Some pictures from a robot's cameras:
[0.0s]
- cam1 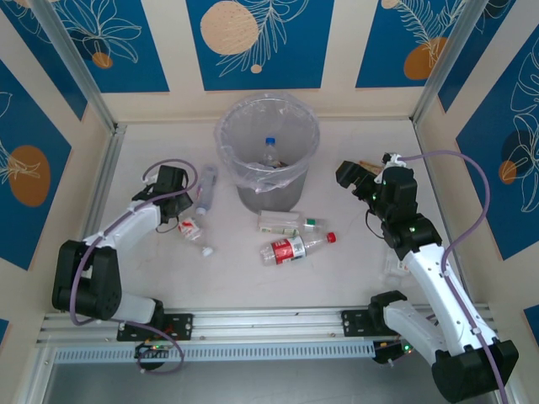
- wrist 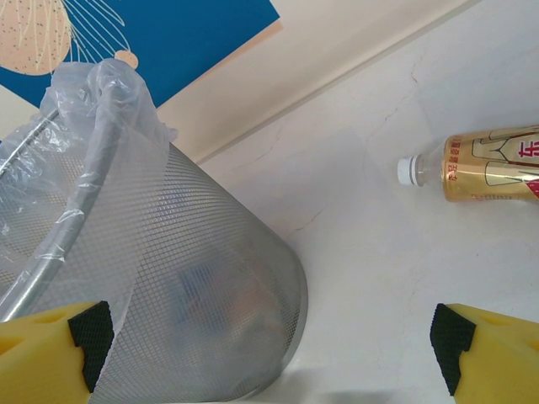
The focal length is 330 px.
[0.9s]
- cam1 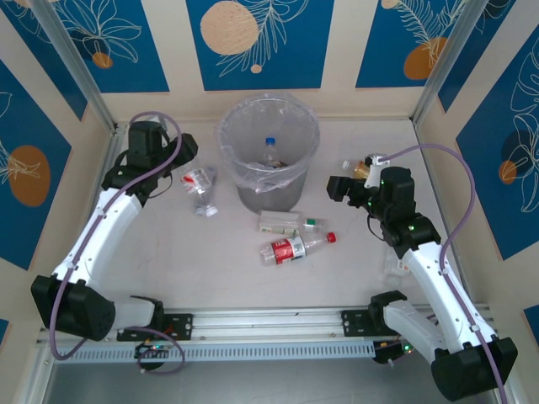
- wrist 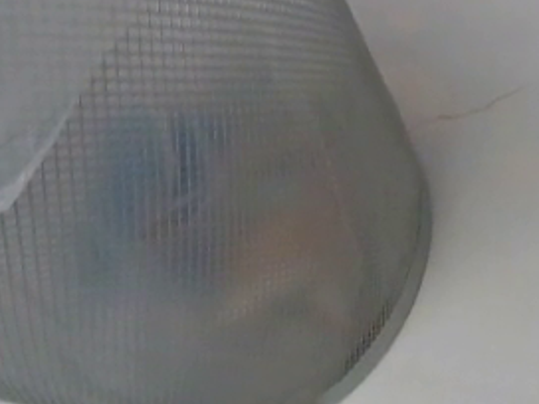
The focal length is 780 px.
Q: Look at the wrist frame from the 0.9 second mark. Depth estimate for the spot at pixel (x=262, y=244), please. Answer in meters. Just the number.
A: 0.268
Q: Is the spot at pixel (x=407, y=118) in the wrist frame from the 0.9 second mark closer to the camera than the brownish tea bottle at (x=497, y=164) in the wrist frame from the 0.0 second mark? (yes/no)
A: no
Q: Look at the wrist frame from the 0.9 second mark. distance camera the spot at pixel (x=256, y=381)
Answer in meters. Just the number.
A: 0.321
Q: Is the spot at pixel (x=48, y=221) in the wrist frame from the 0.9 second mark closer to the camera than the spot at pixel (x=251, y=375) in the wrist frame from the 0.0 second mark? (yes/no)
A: yes
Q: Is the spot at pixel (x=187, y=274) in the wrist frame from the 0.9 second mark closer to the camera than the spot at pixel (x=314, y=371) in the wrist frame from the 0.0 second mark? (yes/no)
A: yes
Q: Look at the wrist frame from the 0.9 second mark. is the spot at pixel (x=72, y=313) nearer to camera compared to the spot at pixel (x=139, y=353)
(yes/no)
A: yes
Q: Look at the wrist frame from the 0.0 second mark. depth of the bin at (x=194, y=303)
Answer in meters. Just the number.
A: 0.245
